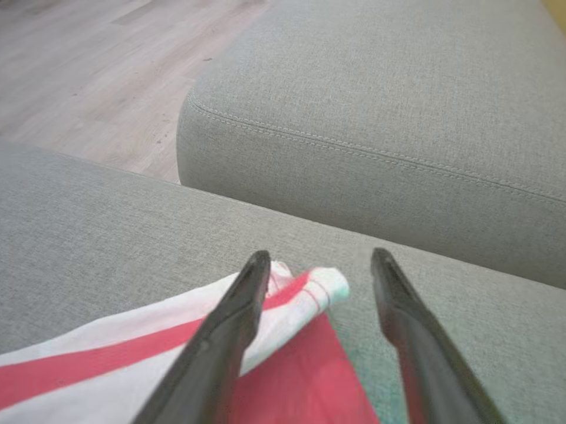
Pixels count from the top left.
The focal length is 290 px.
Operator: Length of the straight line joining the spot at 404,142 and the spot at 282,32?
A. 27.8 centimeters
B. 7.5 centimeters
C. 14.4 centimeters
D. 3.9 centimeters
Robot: A. 27.8 centimeters
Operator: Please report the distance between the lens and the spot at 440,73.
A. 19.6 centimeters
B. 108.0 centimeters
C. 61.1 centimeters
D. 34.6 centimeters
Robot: D. 34.6 centimeters
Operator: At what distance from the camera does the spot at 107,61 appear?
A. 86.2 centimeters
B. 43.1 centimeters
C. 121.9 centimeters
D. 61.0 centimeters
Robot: C. 121.9 centimeters
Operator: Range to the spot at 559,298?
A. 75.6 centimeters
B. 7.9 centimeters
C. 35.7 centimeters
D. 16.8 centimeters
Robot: D. 16.8 centimeters
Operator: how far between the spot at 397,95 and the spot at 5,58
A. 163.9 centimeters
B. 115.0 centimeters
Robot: A. 163.9 centimeters
